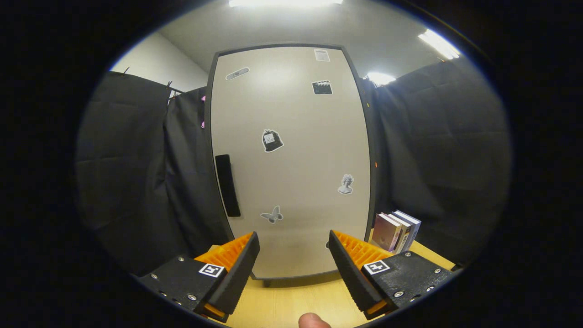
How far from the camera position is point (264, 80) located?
0.905 feet

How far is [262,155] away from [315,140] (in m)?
0.110

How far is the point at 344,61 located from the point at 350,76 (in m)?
0.061

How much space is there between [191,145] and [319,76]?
0.937 m

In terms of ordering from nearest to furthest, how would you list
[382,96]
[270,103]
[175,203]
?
[270,103] < [175,203] < [382,96]

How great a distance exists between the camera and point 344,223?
1.024 ft

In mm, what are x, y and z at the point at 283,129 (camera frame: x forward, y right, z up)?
(287, -16, 77)

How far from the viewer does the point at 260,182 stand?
29.0cm

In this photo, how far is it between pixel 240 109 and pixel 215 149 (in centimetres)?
10.6

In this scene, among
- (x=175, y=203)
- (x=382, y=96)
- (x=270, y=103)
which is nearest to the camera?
(x=270, y=103)

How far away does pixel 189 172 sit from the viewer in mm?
819

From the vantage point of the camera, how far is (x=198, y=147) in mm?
864

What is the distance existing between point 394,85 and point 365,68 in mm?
1572

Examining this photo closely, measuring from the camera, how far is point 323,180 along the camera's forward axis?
11.81 inches

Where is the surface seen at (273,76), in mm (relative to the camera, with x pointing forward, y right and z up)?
(276, -42, 224)

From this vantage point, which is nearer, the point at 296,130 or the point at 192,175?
the point at 296,130

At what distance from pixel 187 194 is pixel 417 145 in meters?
1.574

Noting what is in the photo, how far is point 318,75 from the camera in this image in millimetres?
282

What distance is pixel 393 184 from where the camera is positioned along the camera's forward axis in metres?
0.910

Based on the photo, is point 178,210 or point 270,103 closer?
point 270,103

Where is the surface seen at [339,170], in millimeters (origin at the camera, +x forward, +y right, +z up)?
(301, 101, -14)

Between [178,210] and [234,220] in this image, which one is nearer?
[234,220]

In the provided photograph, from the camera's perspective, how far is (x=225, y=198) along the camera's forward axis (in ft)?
0.921
